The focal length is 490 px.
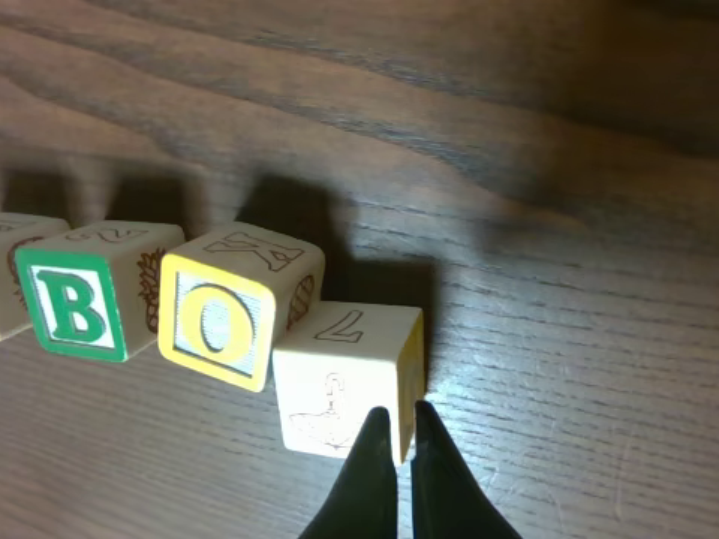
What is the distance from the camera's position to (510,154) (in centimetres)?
11.3

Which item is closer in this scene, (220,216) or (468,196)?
(468,196)

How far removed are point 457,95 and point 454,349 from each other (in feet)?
0.22

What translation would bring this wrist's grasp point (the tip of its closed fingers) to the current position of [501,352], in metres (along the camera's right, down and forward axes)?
(0.033, -0.012, 0.035)

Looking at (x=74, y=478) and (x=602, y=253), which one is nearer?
(x=602, y=253)

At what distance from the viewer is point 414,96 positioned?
116 millimetres

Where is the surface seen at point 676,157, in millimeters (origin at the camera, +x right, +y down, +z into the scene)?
(70, -25, 102)

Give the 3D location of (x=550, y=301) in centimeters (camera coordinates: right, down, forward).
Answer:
(4.9, 0.8, 12.1)

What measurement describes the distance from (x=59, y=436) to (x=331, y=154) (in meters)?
0.17

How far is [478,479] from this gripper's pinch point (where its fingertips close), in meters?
0.07

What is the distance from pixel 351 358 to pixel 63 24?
12.3 cm

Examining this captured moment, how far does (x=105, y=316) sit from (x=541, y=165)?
115 mm

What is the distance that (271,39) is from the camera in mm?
122

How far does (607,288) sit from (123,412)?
0.17m

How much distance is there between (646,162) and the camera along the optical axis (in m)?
0.10

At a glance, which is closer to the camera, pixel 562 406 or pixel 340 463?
pixel 562 406

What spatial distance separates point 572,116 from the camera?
10.6 centimetres

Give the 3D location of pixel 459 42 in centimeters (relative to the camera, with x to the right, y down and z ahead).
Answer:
(2.3, -5.2, 10.9)

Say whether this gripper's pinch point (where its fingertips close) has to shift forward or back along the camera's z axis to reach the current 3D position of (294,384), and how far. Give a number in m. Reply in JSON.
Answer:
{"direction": "forward", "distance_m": 0.020}

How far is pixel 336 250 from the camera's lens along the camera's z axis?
13.5 centimetres

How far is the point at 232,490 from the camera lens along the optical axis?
181 millimetres

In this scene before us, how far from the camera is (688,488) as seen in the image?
0.13 m

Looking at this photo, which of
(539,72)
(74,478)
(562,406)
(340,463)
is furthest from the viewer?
(74,478)

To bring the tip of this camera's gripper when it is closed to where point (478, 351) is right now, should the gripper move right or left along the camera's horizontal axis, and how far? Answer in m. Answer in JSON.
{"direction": "right", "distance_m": 0.027}

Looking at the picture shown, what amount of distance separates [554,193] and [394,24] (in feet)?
0.18

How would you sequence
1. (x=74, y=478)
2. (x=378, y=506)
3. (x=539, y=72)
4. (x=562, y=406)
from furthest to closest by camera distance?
(x=74, y=478) → (x=562, y=406) → (x=539, y=72) → (x=378, y=506)

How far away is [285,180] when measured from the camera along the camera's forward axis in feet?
0.44
